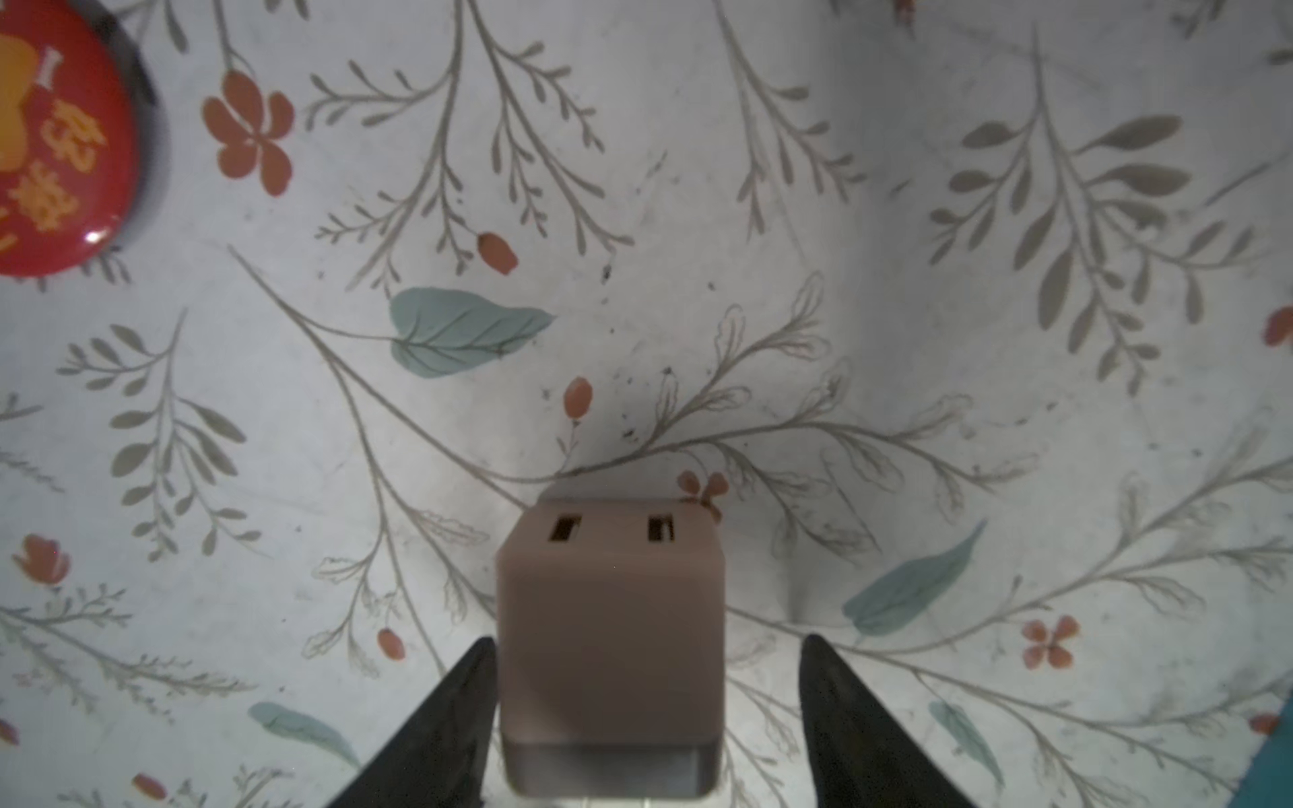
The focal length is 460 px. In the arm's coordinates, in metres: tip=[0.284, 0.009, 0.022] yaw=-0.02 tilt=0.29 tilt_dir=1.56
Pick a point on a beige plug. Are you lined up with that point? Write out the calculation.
Beige plug: at (608, 570)
Going straight down, the gripper lands at: (643, 666)
Gap right in the picture ~ -0.006 m
Gap up in the picture ~ 0.027 m
Picture right, in the arm's axes = (cos(yaw), sin(yaw)) = (cos(-0.02), sin(-0.02)) = (1.000, -0.020)
Picture up, in the arm's axes = (-sin(yaw), cos(yaw)) = (0.020, 1.000)
Move = gap right * picture right + gap up * picture up = -0.006 * (1.000, -0.020) + 0.027 * (0.020, 1.000) = (-0.005, 0.027) m
Goal = tip + move = (0.284, 0.009) + (-0.005, 0.027) = (0.279, 0.036) m
Length of the move = sqrt((-0.005)**2 + 0.027**2) = 0.027 m
Lined up (within 0.02 m)? 0.027 >= 0.02, so no
